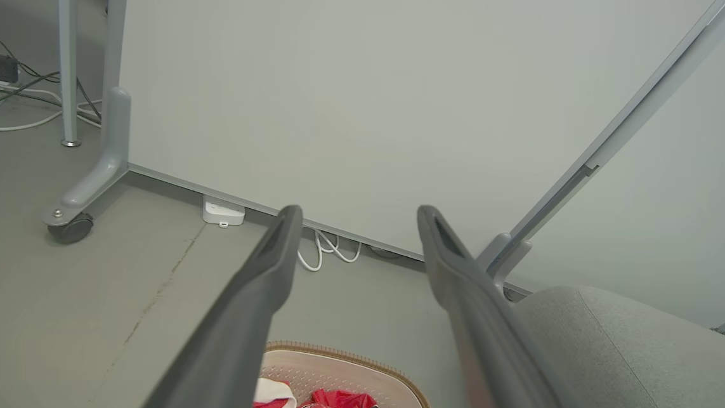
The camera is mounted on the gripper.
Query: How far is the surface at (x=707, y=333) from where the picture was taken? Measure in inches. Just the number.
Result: 23.4
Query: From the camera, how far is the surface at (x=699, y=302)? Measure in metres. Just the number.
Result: 1.050
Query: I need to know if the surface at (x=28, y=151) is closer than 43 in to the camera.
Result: yes
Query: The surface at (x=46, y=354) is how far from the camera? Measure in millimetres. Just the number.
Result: 437
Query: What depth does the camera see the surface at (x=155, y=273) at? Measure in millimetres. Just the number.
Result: 601
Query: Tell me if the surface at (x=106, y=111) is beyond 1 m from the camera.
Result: no
